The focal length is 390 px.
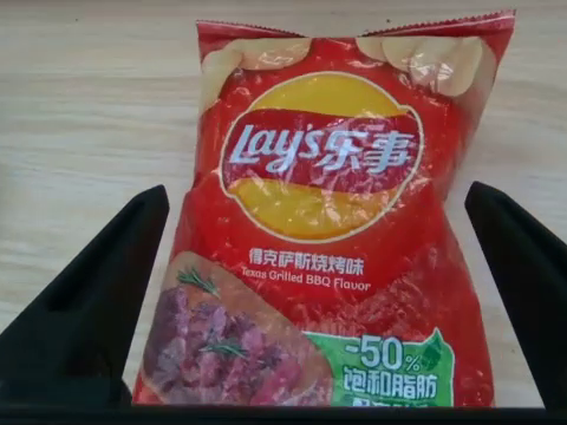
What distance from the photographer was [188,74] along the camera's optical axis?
0.950 feet

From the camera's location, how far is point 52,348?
67 millimetres

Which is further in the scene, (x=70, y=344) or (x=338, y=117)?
(x=338, y=117)

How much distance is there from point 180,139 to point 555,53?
0.24 meters

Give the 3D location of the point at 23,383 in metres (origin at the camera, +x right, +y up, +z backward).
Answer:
(-0.041, -0.027, -0.062)

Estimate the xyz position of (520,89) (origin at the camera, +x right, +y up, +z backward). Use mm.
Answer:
(142, 74, -225)

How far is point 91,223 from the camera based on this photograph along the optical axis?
25.6 centimetres

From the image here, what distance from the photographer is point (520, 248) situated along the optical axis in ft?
0.29

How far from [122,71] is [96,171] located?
0.298 ft

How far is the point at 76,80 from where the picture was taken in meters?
0.32

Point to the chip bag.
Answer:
(327,236)

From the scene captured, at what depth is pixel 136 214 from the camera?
10.2cm

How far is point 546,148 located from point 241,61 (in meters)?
0.17

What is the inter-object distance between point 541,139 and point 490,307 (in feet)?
0.33

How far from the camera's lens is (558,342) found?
7.8 cm

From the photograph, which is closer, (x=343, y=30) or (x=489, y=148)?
(x=489, y=148)

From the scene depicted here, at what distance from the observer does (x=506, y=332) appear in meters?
0.18

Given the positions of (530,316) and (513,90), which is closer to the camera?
(530,316)
